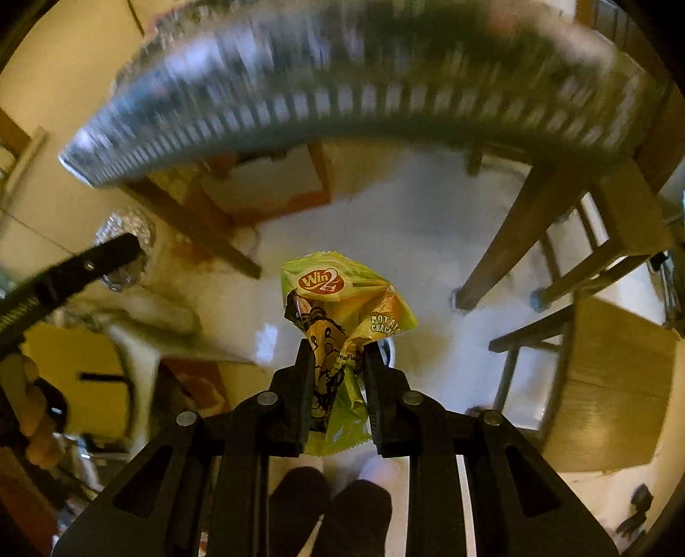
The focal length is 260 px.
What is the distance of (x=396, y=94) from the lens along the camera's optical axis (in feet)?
0.443

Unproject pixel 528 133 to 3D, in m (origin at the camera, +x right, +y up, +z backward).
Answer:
(0.133, 0.103, -0.122)

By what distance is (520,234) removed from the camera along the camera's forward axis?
28.9 cm

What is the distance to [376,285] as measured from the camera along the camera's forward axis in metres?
0.108

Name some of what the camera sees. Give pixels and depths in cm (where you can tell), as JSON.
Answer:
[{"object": "foil ball", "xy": [128, 227]}, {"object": "cardboard box", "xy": [191, 391], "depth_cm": 61.0}]

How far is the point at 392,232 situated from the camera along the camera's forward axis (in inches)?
31.79

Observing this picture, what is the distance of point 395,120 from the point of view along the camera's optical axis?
0.157m

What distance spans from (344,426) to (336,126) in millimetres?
195

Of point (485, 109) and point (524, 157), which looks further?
point (524, 157)

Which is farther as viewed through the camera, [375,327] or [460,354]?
[460,354]

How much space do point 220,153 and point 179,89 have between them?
89 millimetres

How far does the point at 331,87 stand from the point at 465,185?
32.96 inches

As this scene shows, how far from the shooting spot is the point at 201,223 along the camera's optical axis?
1.976 feet

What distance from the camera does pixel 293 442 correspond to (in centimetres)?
6.3

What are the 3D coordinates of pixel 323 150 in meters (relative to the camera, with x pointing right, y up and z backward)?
(-0.040, 0.488, -0.883)

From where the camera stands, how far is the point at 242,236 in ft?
3.062

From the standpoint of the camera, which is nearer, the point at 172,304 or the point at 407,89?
the point at 407,89

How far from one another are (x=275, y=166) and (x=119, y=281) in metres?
0.642
